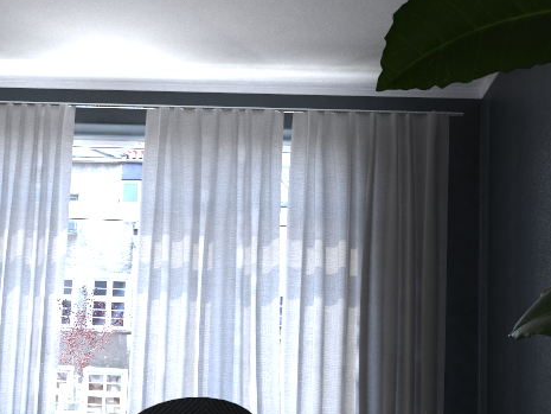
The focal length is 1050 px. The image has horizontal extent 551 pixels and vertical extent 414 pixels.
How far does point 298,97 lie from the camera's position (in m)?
6.72

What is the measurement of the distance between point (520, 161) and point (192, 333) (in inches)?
80.6

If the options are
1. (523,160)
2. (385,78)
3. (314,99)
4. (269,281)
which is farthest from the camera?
(314,99)

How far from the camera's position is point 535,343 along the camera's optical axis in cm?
519

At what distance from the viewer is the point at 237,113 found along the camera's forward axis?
646cm

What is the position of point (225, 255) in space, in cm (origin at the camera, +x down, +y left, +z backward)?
(29, 30, -626)

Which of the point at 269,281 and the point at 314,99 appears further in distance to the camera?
the point at 314,99

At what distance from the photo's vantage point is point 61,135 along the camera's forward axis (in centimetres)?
639

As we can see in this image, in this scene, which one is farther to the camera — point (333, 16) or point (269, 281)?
point (269, 281)

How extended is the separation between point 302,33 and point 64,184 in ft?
5.55

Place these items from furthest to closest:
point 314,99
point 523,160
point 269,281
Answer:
1. point 314,99
2. point 269,281
3. point 523,160

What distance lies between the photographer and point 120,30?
19.4 ft

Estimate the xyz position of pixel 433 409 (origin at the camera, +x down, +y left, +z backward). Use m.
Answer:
(1.16, -0.90, -6.08)

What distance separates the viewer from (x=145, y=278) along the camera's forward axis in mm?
6231

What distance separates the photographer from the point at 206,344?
6.11 metres

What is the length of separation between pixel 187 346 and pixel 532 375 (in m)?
1.97

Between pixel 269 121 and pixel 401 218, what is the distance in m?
0.98

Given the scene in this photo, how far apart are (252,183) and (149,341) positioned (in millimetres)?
1145

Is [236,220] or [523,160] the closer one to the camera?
[523,160]

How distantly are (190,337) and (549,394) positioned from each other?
2127 millimetres

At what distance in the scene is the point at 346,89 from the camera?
6728 mm

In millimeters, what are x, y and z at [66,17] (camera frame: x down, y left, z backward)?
(-1033, 1138, -5759)

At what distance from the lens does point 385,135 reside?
6497 millimetres
